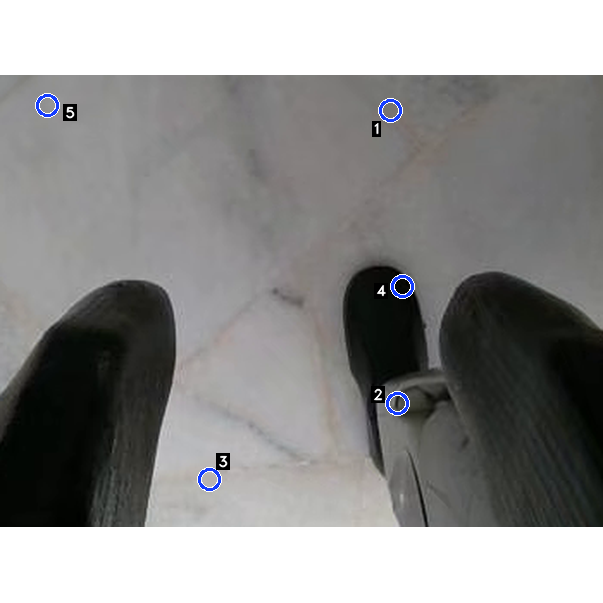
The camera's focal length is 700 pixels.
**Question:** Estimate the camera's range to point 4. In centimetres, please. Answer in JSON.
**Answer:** {"answer_cm": 66.0}

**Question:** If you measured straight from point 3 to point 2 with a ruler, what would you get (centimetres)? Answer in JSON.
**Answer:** {"answer_cm": 31.7}

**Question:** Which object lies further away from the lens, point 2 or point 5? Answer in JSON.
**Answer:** {"answer": "point 5"}

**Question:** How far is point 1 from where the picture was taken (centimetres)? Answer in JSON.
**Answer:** {"answer_cm": 66.3}

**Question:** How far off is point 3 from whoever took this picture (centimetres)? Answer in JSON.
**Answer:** {"answer_cm": 68.0}

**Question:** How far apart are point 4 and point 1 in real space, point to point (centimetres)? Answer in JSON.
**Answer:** {"answer_cm": 16.8}

